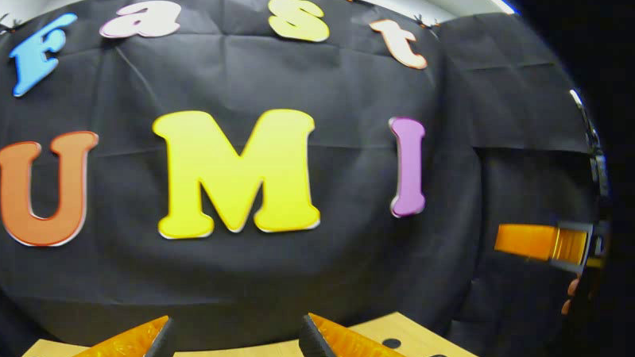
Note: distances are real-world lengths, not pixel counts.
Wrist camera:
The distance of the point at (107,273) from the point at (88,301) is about 9.9 centimeters.
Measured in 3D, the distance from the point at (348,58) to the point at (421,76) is 32.5 centimeters.
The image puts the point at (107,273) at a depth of 32.7 centimeters.
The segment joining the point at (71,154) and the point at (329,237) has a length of 59.7 centimeters.
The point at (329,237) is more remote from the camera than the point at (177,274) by 16.2 centimeters.
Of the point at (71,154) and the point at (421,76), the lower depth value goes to the point at (71,154).
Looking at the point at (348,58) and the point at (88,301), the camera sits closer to the point at (88,301).
